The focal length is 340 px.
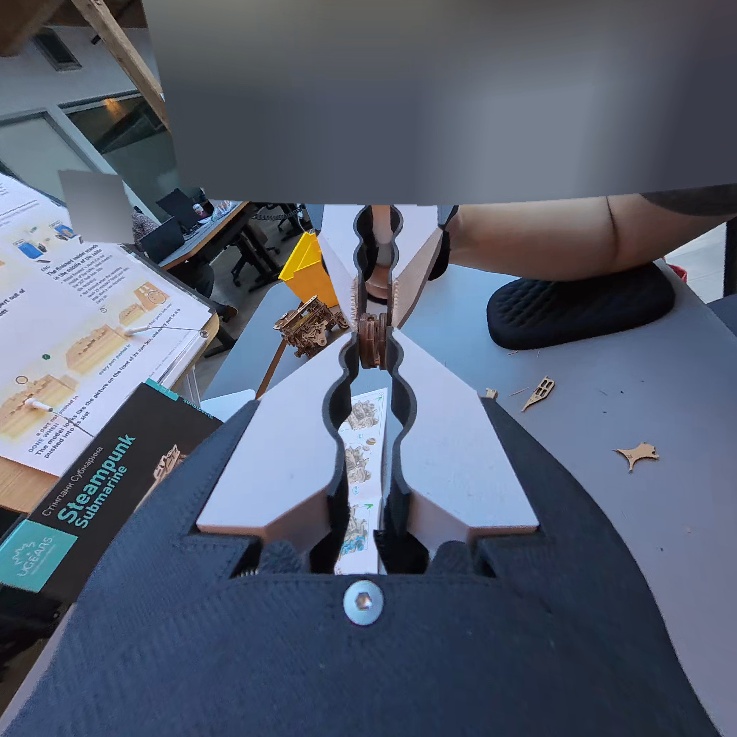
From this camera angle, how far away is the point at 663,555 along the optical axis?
22.2 centimetres

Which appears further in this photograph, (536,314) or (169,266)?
(169,266)

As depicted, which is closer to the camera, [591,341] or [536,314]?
[591,341]

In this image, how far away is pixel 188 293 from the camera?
1.749 ft

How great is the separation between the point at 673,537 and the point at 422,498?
263 millimetres

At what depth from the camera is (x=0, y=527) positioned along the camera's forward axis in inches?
37.12

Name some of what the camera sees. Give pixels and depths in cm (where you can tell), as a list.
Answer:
- instruction board (55, 331): 39.4 cm
- finished wooden model (311, 331): 56.5 cm
- grey table (628, 530)
- black kit box (99, 477): 32.2 cm

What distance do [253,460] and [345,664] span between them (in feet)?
0.146

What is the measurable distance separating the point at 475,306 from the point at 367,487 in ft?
0.972

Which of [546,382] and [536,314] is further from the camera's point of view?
[536,314]

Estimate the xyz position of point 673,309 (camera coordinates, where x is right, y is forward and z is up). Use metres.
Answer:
(0.309, 0.339, 0.061)

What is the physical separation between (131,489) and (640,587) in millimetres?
399

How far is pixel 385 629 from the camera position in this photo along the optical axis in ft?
0.157

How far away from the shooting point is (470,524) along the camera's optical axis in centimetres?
6.4

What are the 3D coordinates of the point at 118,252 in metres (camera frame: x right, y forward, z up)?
(-0.348, 0.482, 0.163)

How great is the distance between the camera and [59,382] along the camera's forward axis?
378mm

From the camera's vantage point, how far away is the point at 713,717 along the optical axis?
0.173 m

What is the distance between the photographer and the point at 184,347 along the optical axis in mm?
484
